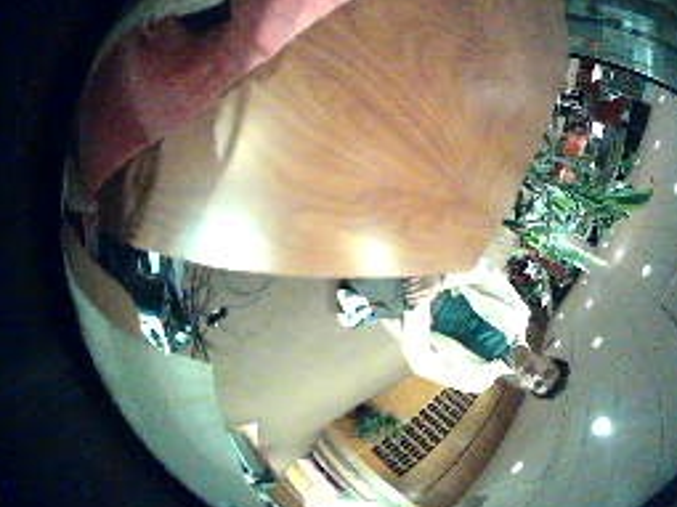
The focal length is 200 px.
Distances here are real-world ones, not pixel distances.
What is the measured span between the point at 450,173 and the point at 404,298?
542mm

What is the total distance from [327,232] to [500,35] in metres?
0.240

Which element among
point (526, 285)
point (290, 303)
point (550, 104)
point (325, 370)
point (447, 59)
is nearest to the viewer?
point (447, 59)

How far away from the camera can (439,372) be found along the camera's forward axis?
0.674m

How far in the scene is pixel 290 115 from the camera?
85 millimetres

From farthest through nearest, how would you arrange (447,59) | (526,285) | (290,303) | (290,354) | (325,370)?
(526,285)
(325,370)
(290,354)
(290,303)
(447,59)

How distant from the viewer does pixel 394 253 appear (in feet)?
0.593

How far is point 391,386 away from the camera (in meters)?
3.920

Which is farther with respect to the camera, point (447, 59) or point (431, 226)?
point (431, 226)

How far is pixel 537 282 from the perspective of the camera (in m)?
4.200

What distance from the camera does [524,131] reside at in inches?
6.57

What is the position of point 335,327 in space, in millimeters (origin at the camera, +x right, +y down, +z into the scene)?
(-45, 591, 1645)

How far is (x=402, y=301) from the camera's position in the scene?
2.091ft

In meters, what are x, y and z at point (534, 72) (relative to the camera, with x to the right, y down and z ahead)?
(0.244, -0.244, 0.102)

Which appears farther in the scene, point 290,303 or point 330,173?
point 290,303

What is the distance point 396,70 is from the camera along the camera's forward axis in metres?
0.082

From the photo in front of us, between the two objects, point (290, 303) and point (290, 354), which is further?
point (290, 354)

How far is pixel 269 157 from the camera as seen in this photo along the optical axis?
0.094 meters

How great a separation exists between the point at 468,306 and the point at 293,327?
3.695 ft

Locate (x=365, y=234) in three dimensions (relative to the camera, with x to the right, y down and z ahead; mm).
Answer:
(19, -14, 151)

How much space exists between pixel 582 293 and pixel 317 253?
6.955m

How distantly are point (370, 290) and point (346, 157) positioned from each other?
581 mm

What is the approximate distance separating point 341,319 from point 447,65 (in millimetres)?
1446
